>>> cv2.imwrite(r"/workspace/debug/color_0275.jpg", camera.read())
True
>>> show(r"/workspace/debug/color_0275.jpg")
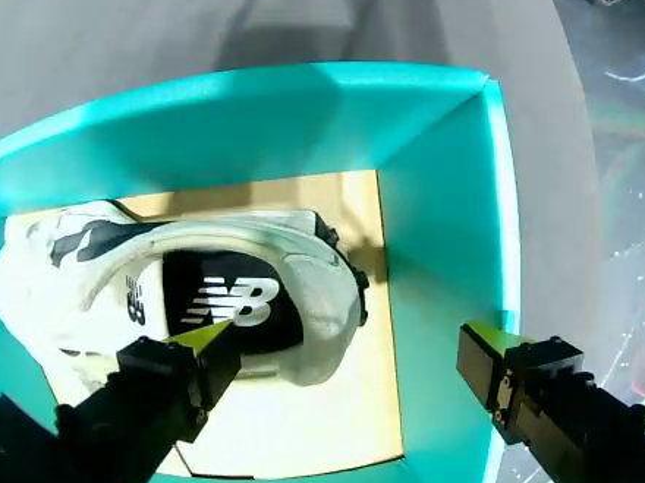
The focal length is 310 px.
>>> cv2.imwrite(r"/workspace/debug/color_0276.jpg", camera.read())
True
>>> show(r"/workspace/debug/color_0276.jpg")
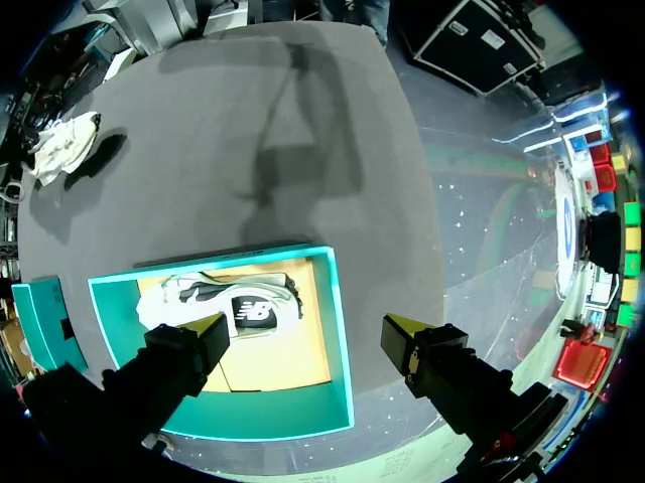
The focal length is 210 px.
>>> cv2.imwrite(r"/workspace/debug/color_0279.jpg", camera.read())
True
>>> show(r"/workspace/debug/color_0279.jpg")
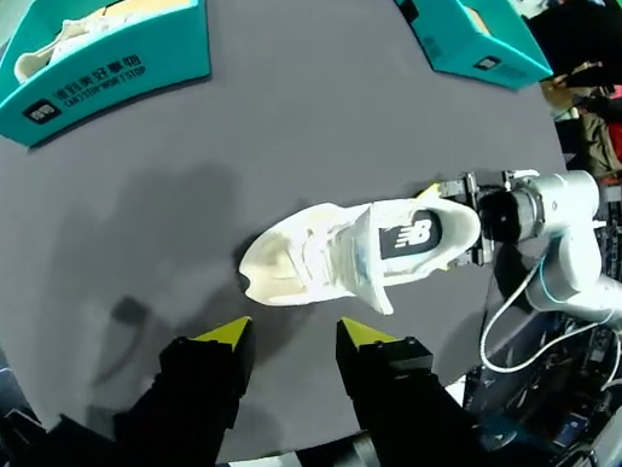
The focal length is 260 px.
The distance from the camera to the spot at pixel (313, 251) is 26 cm.
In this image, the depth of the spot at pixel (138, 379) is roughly 27 cm.
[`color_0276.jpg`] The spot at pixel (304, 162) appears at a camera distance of 36 cm.
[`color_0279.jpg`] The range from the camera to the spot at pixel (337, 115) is 33 cm.
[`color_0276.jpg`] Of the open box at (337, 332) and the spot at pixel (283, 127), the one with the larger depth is the spot at pixel (283, 127).
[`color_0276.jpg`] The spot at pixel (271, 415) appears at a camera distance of 28 cm.
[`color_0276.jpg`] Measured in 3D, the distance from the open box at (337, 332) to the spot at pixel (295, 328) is 14 cm.
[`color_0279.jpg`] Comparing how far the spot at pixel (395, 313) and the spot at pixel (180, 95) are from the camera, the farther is the spot at pixel (395, 313).
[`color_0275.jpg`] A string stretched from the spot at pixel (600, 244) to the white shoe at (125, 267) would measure 44 cm.
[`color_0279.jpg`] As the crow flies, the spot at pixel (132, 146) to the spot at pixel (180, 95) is 10 cm.
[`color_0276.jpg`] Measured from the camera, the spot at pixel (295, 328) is 36 cm away.
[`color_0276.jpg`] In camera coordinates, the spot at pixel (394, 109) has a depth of 39 cm.
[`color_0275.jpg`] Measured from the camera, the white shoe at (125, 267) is 12 cm away.
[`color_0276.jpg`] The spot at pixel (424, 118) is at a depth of 120 cm.
